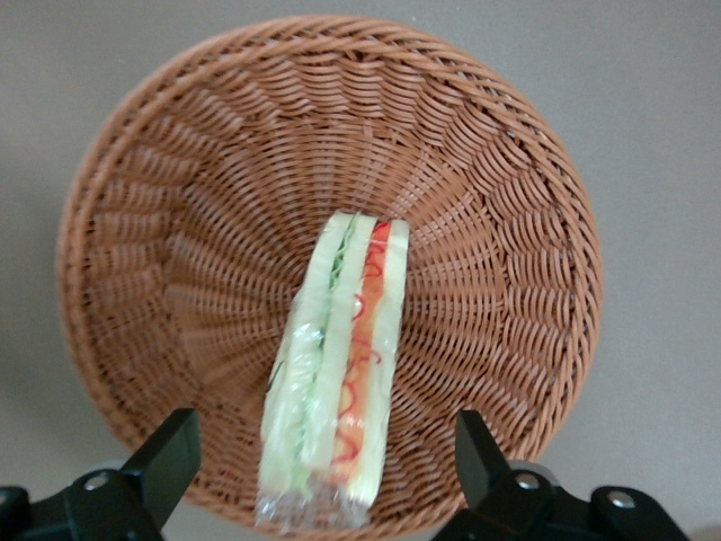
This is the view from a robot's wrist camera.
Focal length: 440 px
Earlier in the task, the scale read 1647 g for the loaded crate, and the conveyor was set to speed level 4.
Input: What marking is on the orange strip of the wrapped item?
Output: A red squiggly line
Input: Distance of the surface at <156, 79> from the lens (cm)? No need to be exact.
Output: ~21 centimeters.
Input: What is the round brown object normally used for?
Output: Holding or carrying things
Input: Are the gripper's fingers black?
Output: Yes, the gripper's fingers are black.
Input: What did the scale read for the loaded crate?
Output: 1647 g
